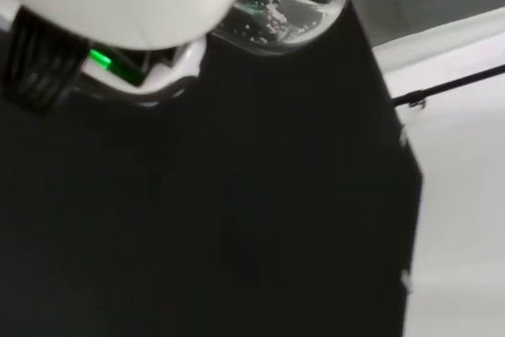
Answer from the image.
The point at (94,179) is 0 cm above the work surface.
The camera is 30 cm above the work surface.
